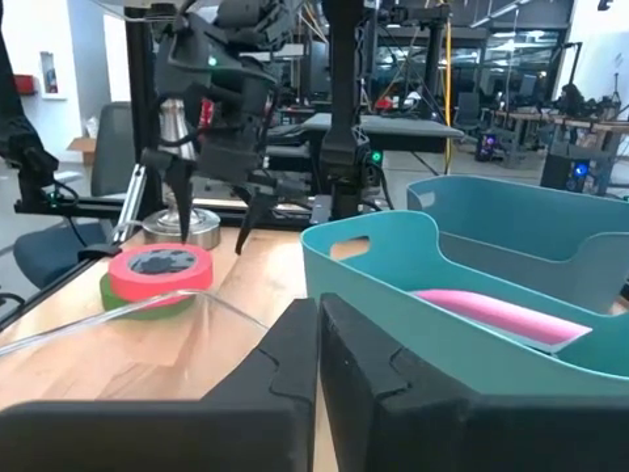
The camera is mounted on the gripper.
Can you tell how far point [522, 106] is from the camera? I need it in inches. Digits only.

206.2

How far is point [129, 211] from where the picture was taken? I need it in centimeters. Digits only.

70.0

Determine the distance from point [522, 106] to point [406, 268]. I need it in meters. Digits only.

5.528

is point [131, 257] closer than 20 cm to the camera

nope

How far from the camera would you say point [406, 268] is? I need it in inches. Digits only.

19.0

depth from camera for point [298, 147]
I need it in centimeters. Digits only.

132.3

